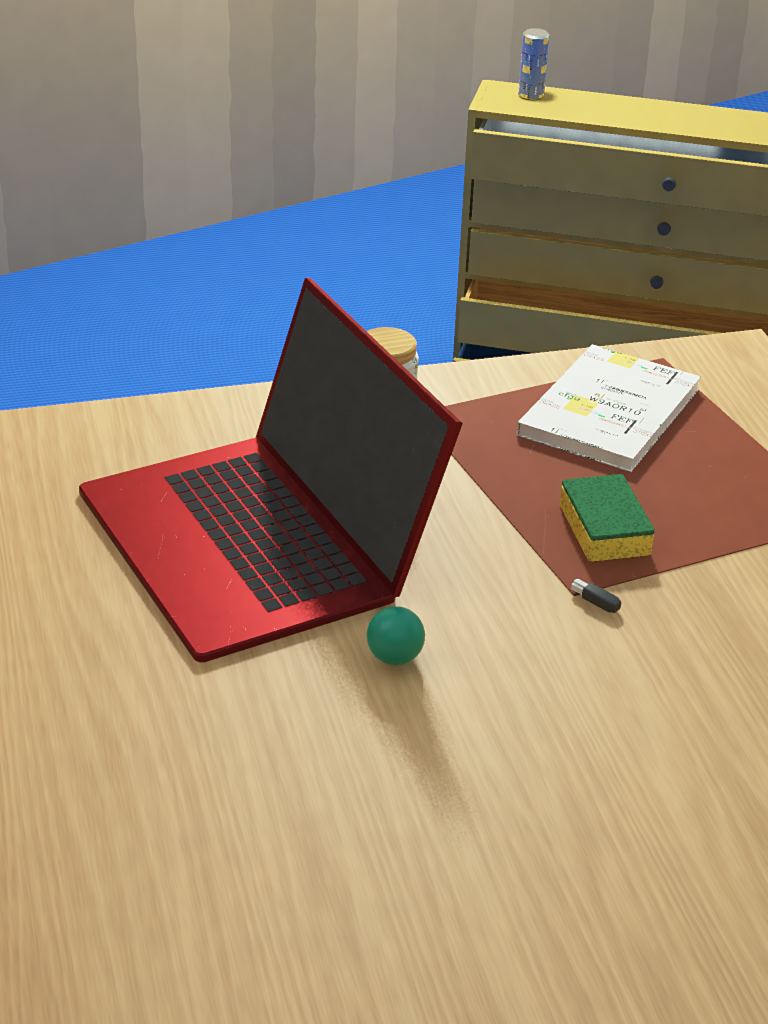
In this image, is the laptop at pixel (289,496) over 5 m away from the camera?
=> No.
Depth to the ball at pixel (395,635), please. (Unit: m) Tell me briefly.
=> Roughly 1.70 m from the viewpoint.
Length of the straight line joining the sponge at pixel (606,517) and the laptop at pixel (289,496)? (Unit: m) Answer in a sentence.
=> It comes to 0.34 m.
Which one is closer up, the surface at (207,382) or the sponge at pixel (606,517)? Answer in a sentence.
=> The closer one is the sponge at pixel (606,517).
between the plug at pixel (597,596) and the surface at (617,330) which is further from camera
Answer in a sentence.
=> The surface at (617,330), it's more distant.
